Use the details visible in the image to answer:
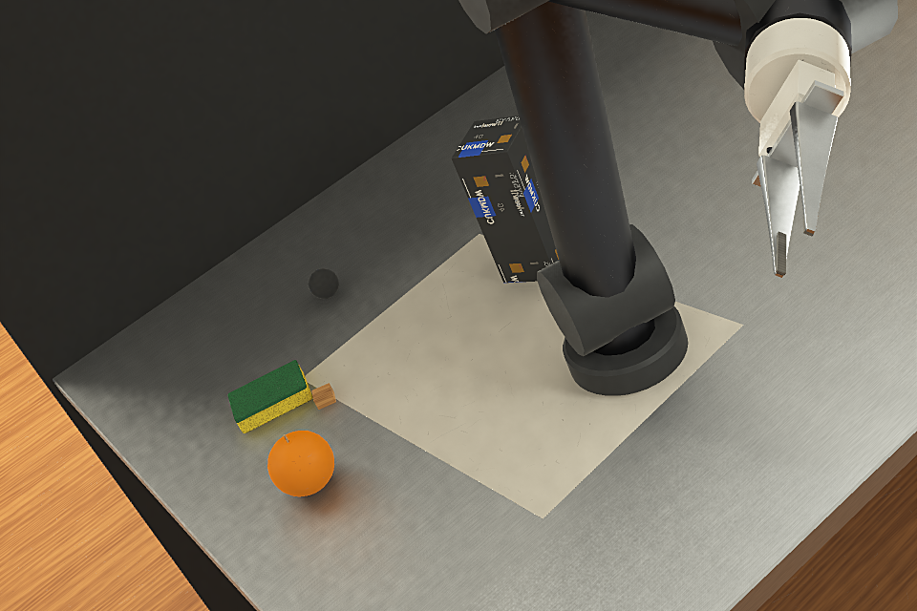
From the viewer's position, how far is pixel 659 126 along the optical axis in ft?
5.472

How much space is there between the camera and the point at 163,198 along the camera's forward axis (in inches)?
67.97

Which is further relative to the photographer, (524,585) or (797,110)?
(524,585)

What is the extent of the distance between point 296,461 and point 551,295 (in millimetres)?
313

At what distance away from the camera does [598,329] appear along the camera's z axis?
1.227 metres

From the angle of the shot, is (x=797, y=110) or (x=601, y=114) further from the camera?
(x=601, y=114)

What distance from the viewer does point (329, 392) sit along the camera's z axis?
4.699 ft

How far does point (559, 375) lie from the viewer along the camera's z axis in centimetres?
133.4

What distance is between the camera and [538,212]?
143.4cm

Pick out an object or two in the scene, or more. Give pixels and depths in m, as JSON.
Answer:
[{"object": "ball", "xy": [323, 284], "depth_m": 1.597}, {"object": "block", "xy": [324, 396], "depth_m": 1.431}]

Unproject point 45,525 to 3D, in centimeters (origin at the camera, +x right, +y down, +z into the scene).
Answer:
(-85.8, 45.7, 259.2)

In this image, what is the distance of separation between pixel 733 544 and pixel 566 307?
0.280 meters

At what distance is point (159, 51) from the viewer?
5.443 feet

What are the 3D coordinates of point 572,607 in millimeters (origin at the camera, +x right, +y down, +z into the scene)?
(99, 262, 1082)

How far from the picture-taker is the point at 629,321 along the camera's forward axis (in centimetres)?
123.7

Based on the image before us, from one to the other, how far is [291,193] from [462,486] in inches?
28.59

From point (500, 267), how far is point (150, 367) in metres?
0.498

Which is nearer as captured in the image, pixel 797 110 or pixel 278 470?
pixel 797 110
